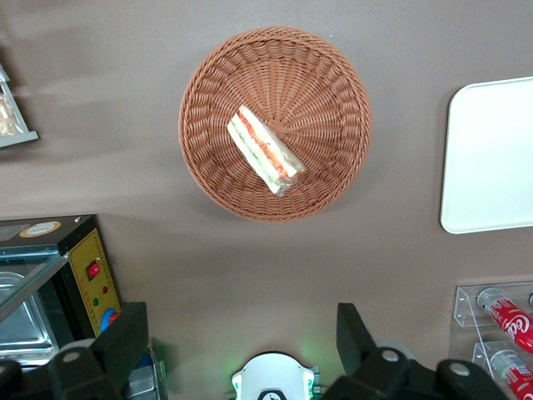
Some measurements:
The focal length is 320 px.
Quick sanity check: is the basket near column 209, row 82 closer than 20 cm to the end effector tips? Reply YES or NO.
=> NO
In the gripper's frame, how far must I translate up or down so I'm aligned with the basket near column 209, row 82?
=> Up: 17.9 cm
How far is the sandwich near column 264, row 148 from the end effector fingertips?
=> About 32.9 cm
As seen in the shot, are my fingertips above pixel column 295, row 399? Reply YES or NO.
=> YES
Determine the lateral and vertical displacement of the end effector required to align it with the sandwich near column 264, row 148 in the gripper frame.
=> Right: 0.8 cm; up: 8.1 cm
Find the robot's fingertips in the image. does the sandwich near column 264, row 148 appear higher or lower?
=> Higher
